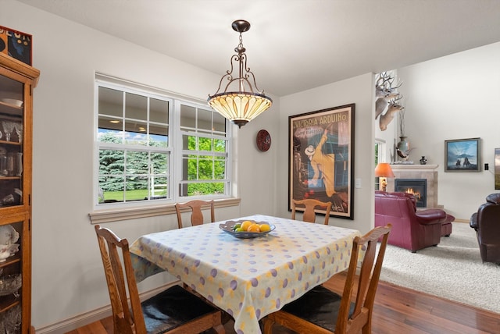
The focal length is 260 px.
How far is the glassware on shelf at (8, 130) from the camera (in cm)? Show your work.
Opposite edges: (7, 121), (7, 140)
Real size: about 12.0 cm
Size in the image = 140 - 121 = 19 px
Distance from the camera = focal length * real size / size in the image = 260 * 12.0 / 19 = 164.2 cm
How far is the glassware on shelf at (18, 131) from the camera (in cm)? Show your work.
Opposite edges: (18, 122), (18, 142)
Real size: about 12.3 cm
Size in the image = 142 - 122 = 20 px
Distance from the camera = focal length * real size / size in the image = 260 * 12.3 / 20 = 159.9 cm
